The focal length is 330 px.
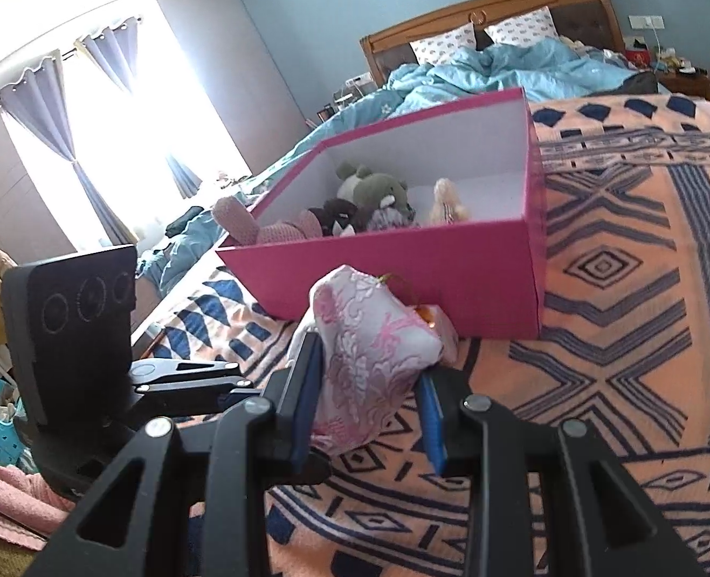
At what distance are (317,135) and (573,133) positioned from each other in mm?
1129

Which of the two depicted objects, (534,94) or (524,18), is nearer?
(534,94)

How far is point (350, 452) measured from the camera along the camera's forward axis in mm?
215

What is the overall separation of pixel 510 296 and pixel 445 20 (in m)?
2.184

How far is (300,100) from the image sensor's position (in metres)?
2.637

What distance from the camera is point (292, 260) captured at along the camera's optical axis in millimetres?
257

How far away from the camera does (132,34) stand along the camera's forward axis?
1629 millimetres

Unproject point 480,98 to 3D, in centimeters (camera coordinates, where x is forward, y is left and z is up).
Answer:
(29.9, -13.6, 20.4)

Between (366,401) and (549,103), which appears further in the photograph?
(549,103)

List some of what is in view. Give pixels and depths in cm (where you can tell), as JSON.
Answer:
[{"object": "curtains", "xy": [55, 136]}, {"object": "window", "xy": [125, 136]}, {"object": "pink box", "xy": [432, 266], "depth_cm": 19.6}]

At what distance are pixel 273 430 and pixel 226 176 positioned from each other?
9.185 ft

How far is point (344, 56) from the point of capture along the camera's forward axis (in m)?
2.127

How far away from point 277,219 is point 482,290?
0.882ft

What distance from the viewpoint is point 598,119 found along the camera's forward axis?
1.088 feet

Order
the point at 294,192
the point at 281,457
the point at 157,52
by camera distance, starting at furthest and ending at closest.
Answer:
the point at 157,52 → the point at 294,192 → the point at 281,457

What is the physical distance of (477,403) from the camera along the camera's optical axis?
0.078 metres

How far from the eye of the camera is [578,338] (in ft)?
0.617

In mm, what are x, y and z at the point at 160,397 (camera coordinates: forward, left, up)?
(152, 106, -62)
